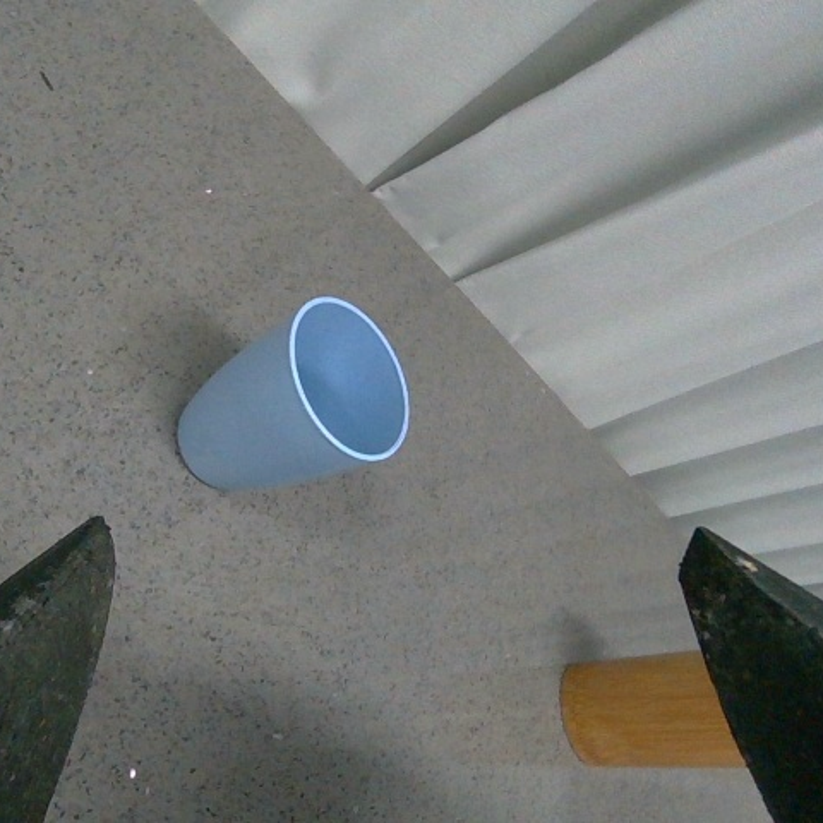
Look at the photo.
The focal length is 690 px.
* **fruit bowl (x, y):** Not in this picture
